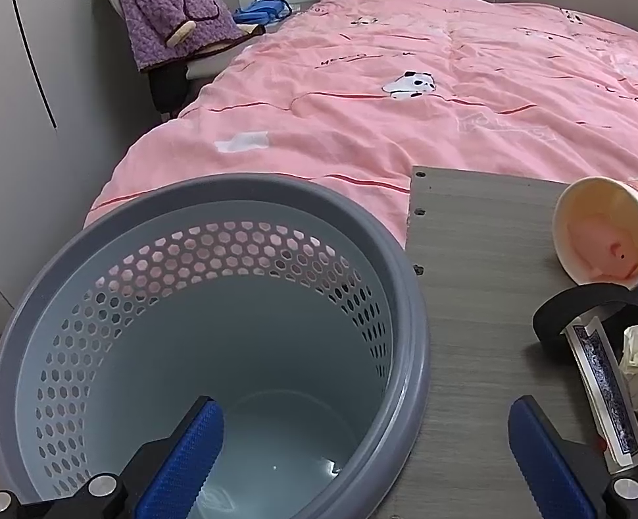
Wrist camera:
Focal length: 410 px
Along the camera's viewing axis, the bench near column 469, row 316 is 0.211 metres out.
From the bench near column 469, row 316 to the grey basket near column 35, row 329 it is 0.280 metres.
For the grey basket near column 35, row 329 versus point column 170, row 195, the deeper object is point column 170, row 195.
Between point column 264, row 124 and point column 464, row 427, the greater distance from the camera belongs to point column 264, row 124.
